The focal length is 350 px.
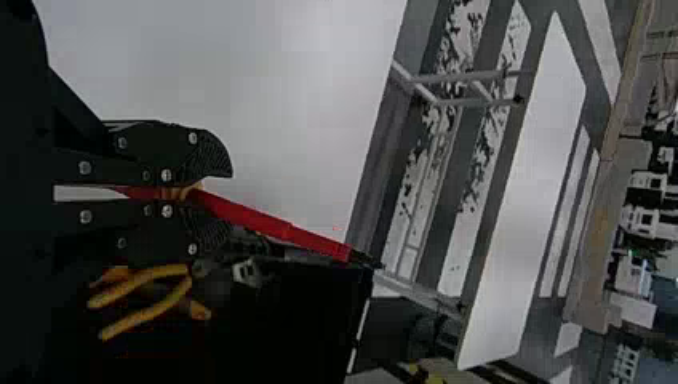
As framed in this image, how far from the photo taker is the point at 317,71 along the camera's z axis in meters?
0.512

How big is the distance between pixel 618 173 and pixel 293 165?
265.54 inches

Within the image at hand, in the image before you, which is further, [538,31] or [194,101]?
[538,31]

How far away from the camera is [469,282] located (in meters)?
2.771

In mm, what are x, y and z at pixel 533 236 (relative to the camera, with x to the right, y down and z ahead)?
(728, 176, 1332)

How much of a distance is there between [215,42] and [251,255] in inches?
10.02

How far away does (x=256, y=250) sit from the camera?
32.9 centimetres

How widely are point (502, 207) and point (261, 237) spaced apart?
0.929 meters

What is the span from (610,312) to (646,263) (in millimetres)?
1974

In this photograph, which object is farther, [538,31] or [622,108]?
[622,108]

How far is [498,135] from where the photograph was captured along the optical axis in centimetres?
268.5

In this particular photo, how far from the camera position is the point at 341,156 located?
571mm

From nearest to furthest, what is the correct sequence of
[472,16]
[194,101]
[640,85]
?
[194,101]
[472,16]
[640,85]

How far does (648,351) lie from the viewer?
369.96 inches

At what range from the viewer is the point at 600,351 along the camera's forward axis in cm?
866.8

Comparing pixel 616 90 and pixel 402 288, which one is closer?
pixel 402 288

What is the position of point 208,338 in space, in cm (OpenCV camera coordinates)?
(-17.3, 18.8, 43.9)

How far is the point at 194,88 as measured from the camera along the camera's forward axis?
395 mm

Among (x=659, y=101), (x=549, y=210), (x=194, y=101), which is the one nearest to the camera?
(x=194, y=101)

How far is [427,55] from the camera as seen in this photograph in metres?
1.901

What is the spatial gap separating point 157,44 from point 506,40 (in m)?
2.704

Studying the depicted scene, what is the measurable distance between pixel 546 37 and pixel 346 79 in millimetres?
917

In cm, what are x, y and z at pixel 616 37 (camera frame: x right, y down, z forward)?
(373.6, -210.1, 473.1)
